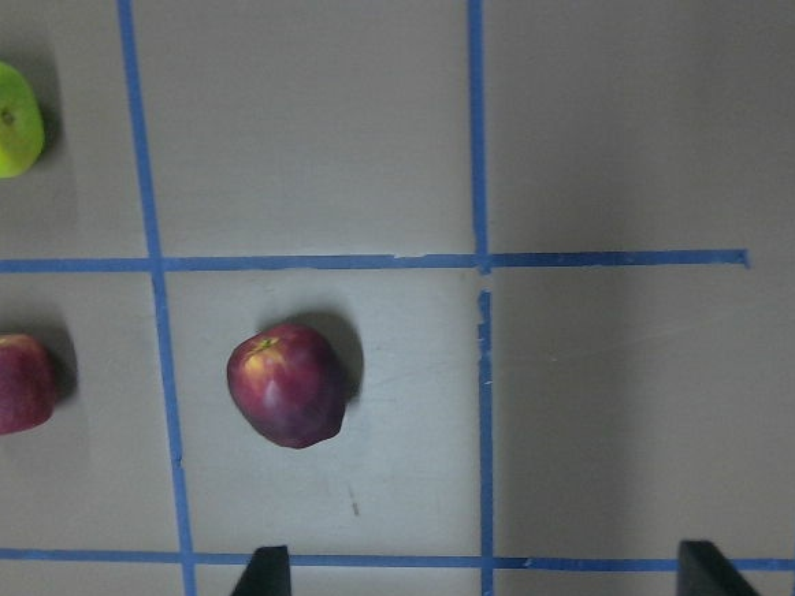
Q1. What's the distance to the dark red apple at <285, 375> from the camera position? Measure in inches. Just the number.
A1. 16.8

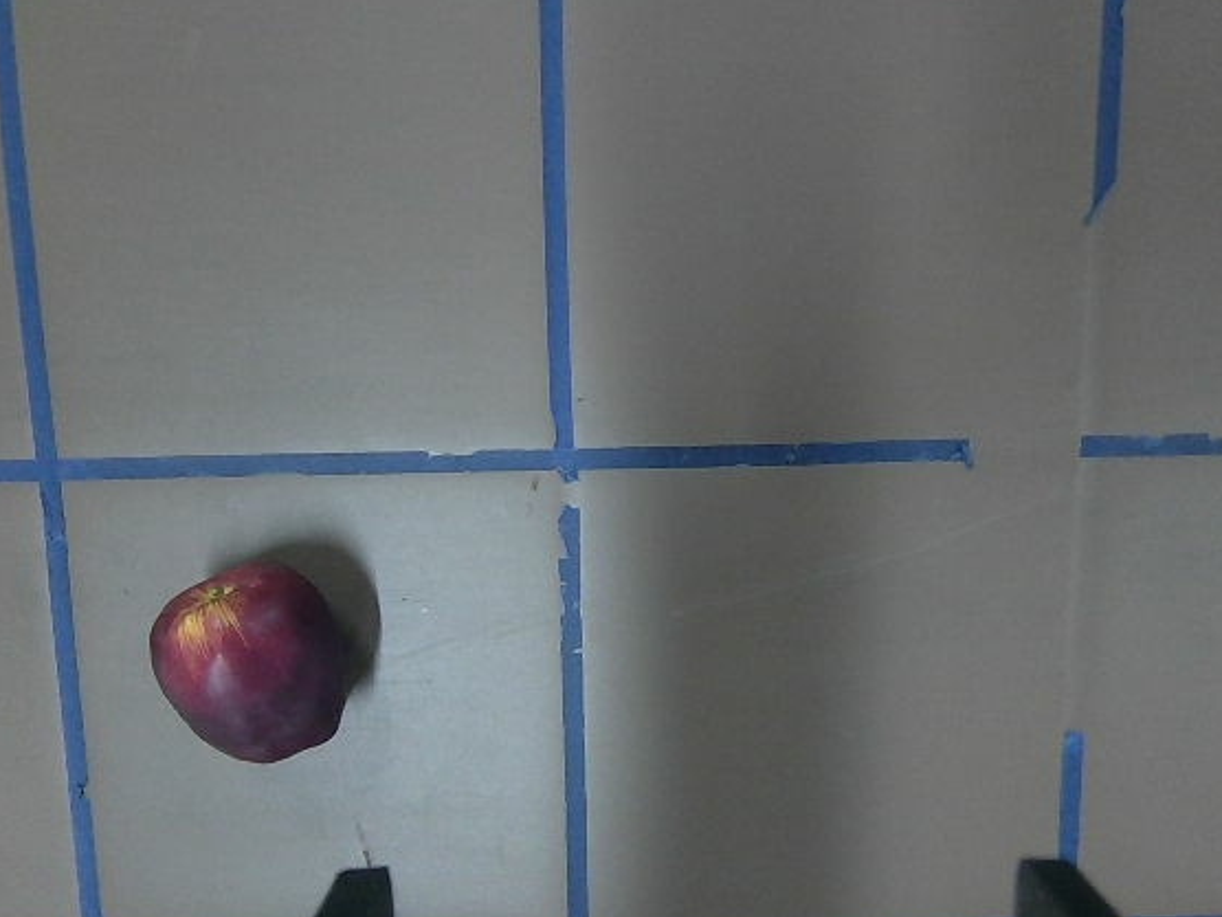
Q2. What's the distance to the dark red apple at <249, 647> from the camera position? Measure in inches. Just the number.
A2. 16.7

